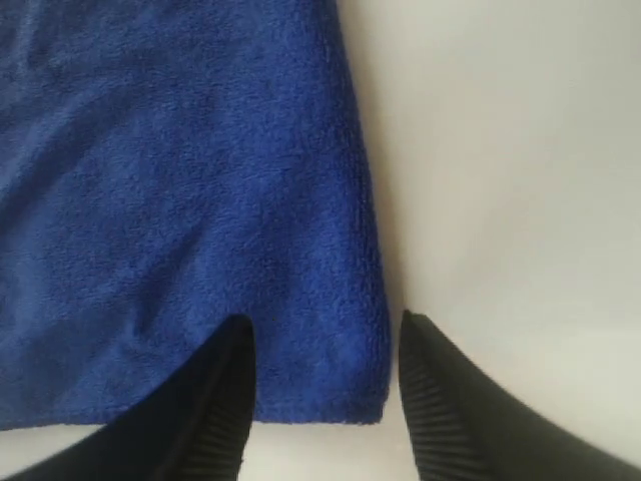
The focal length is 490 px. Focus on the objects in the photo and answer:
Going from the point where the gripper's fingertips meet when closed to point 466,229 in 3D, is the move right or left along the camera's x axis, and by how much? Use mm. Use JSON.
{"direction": "right", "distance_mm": 41}

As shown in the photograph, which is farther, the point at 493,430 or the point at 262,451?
the point at 262,451

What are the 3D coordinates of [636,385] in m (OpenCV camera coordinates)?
(0.084, 0.044, 0.132)

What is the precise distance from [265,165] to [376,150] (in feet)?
0.112

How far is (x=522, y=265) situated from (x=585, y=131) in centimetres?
3.9

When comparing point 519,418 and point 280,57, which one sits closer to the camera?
point 519,418

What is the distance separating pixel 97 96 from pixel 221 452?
0.132m

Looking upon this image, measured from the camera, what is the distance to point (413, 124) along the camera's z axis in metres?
0.147

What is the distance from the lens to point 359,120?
0.147 meters

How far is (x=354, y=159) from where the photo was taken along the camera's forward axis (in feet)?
0.474

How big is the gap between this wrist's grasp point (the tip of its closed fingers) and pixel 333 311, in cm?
2.7

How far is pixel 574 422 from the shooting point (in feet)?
0.448

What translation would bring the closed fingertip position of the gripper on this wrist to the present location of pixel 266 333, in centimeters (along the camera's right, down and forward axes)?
(-1.8, 0.4, 3.3)

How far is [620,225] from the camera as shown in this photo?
0.132 metres

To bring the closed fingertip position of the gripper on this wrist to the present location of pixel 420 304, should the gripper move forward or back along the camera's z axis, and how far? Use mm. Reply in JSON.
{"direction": "forward", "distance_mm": 28}

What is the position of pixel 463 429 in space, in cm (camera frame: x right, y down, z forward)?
(2.1, 3.0, 7.2)

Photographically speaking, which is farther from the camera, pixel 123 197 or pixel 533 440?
pixel 123 197

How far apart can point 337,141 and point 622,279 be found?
8.5 centimetres

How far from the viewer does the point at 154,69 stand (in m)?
0.165

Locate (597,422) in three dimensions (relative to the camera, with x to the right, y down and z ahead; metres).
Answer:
(0.076, 0.055, 0.135)

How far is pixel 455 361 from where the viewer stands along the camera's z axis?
9.1cm

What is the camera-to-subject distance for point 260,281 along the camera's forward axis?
153 mm

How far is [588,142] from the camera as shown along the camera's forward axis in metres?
0.133

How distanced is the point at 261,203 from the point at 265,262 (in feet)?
0.059

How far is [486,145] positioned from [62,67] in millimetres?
146
